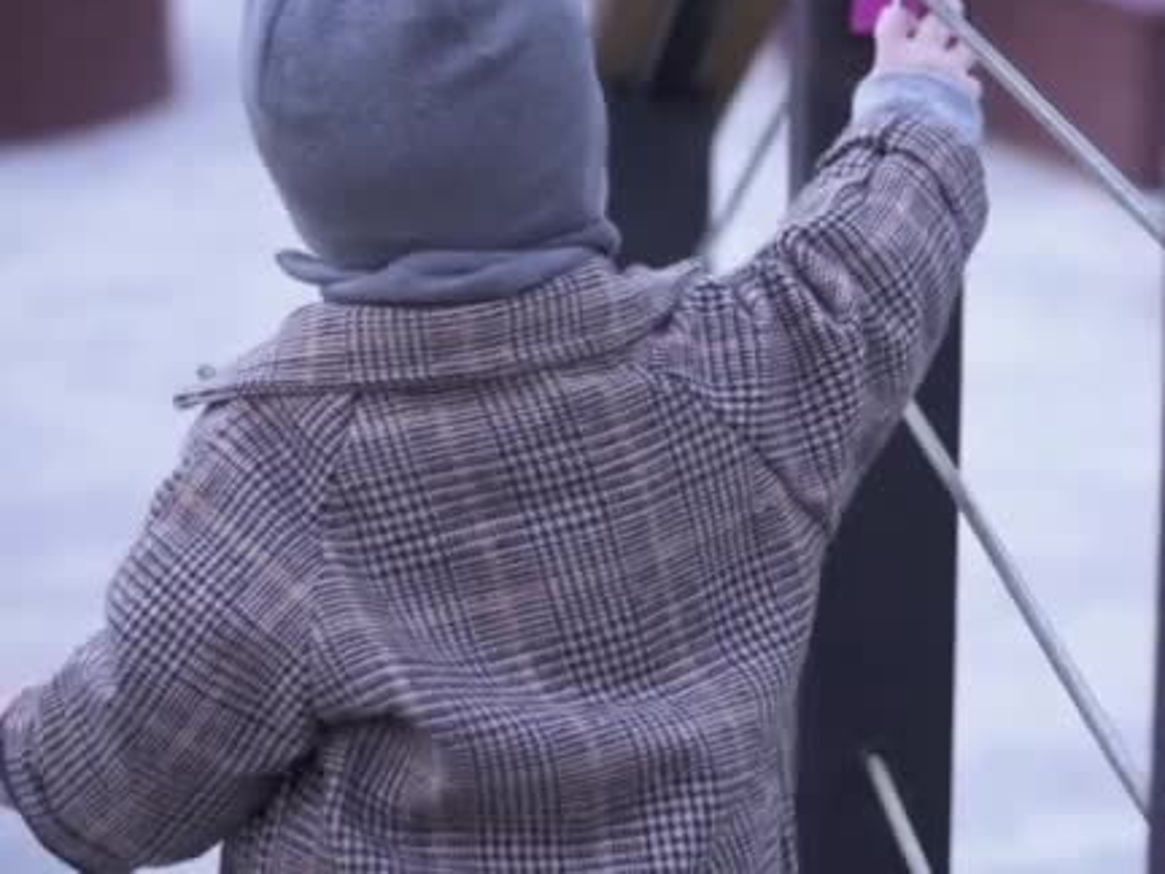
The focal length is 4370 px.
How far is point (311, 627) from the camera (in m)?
1.920
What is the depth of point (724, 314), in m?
1.995
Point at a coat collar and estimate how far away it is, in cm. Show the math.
Location: (451, 335)
Opposite edges: (176, 400), (699, 271)
Span in pixels = √((699 - 176)² + (400 - 271)²) = 539 px
Real span ≈ 24.0 cm
Distance = focal length · real span / span in pixels = 4370 · 24.0 / 539 = 194.6 cm
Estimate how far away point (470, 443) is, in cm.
194.8
